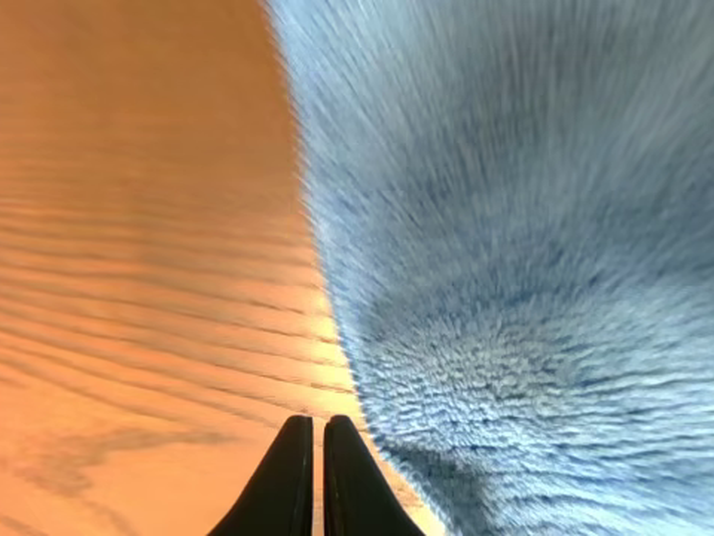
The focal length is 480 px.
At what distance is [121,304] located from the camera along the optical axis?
0.15 metres

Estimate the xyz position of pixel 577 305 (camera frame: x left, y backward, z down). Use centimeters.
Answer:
(-4.9, -11.1, 0.8)

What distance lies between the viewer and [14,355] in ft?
0.56

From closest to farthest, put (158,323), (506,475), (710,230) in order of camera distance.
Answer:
(710,230)
(506,475)
(158,323)

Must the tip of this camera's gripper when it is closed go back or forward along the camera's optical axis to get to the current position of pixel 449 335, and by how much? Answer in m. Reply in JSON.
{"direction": "forward", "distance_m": 0.027}

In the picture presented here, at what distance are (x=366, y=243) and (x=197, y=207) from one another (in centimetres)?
5.0

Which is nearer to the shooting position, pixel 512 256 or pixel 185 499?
pixel 512 256

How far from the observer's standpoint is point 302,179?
122 mm

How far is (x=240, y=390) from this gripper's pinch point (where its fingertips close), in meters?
0.06

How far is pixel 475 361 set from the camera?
12.1 cm

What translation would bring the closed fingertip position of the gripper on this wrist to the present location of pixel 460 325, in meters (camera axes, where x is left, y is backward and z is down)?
(-0.034, -0.025, -0.020)

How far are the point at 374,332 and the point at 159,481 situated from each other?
10.2 cm

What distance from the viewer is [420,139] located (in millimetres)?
112

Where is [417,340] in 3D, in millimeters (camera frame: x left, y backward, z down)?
(-15, -124, 18)

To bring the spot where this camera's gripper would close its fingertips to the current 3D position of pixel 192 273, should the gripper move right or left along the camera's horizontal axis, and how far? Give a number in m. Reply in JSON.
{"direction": "left", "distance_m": 0.039}

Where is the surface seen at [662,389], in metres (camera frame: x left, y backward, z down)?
(-0.066, -0.111, 0.026)

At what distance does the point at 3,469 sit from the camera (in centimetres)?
19.2

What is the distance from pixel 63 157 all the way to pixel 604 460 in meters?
0.17

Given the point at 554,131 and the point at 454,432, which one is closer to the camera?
the point at 554,131

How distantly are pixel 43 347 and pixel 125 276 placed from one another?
0.05 meters

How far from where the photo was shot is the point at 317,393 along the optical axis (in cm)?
13.7

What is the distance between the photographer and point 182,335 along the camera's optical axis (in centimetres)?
14.6

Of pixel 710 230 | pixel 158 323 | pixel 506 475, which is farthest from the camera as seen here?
pixel 158 323

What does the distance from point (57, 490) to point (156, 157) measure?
0.15 metres

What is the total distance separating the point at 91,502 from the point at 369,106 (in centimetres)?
18.1

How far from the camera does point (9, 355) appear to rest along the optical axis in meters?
0.17

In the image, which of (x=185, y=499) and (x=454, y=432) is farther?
(x=185, y=499)
